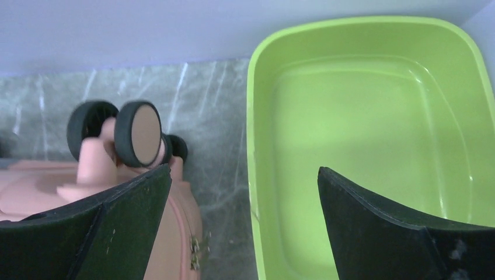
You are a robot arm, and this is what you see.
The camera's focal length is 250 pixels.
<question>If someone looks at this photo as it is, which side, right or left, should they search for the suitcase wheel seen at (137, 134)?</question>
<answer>left</answer>
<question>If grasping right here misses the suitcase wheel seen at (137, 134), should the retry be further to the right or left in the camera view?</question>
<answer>left</answer>
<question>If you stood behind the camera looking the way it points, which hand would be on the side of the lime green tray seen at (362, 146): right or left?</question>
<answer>right</answer>
